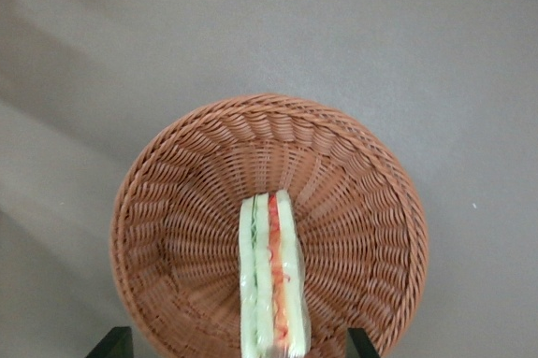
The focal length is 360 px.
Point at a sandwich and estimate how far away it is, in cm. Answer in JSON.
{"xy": [272, 283], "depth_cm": 29.6}
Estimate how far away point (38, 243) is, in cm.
40.8
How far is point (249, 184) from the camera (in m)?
0.355
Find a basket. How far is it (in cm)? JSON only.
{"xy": [168, 249], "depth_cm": 38.6}
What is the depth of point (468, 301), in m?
0.381
